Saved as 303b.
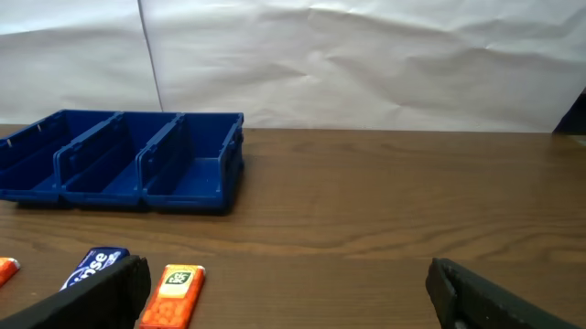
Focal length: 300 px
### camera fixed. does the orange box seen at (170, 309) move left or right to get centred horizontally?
right

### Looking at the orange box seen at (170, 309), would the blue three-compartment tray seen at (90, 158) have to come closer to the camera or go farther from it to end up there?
closer

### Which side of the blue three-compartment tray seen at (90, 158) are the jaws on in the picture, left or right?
right

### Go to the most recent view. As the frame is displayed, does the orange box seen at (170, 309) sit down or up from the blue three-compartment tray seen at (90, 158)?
down

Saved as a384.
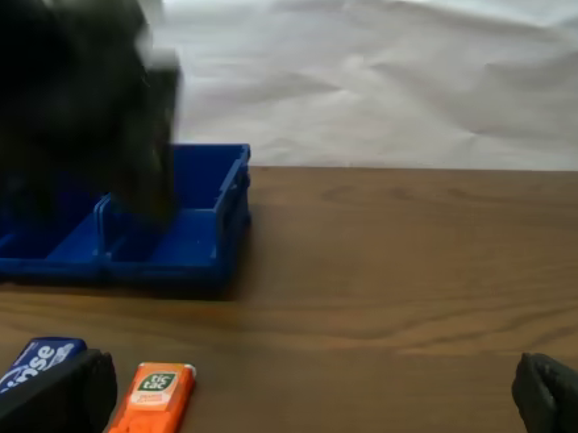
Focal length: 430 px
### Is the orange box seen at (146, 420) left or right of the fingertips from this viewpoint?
left

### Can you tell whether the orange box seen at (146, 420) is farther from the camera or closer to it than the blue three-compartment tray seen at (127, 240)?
closer

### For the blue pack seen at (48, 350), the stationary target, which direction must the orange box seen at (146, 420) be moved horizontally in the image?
left

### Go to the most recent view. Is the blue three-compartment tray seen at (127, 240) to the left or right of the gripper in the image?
left

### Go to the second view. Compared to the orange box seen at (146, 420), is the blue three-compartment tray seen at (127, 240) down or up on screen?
up

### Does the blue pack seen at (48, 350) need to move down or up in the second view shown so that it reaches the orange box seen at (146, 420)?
down

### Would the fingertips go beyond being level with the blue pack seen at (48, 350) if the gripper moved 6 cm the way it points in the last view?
No

